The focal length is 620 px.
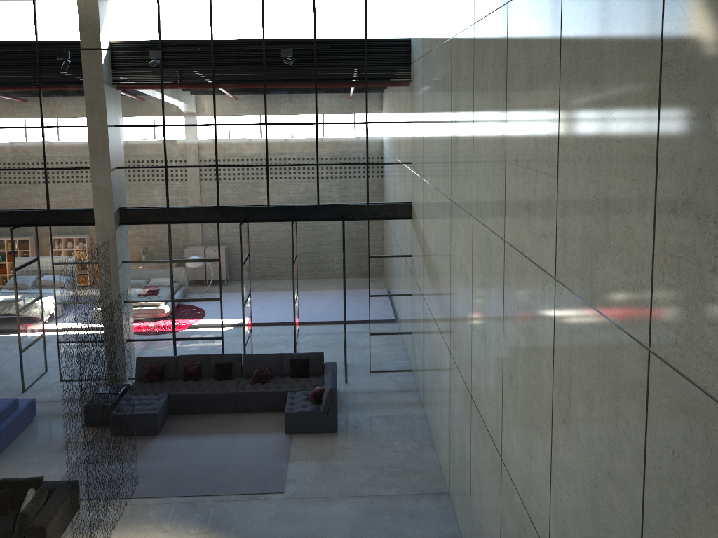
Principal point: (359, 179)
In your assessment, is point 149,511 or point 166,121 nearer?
point 149,511

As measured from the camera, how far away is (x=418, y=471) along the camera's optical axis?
32.9ft

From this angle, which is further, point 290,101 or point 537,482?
point 290,101

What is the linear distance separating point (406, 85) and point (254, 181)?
3867mm

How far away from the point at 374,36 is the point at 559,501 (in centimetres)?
1010

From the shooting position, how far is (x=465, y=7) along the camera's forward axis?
7636 mm

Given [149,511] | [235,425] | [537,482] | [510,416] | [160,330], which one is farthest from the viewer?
[160,330]

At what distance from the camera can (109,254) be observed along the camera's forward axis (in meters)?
13.1

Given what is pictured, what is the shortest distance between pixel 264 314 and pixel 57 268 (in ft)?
20.0

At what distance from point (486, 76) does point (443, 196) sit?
3124 mm

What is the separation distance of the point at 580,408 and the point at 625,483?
0.67 metres

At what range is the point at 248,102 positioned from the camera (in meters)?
13.1

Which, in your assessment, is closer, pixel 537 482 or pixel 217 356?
pixel 537 482

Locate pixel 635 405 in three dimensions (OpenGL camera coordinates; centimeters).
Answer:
(154, -127, -344)

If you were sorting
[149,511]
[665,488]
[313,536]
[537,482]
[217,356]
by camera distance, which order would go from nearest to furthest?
1. [665,488]
2. [537,482]
3. [313,536]
4. [149,511]
5. [217,356]

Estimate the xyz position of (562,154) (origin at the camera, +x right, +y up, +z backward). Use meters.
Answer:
(1.48, 0.18, -4.47)

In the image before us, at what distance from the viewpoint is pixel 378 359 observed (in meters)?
13.8

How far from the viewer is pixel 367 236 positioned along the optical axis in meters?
21.5

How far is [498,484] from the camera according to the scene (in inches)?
253

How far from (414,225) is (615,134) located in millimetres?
9543

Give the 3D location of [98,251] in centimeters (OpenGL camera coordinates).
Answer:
(-522, -144, -1234)

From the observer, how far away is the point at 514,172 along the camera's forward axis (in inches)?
224

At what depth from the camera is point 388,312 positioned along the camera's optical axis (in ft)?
45.0
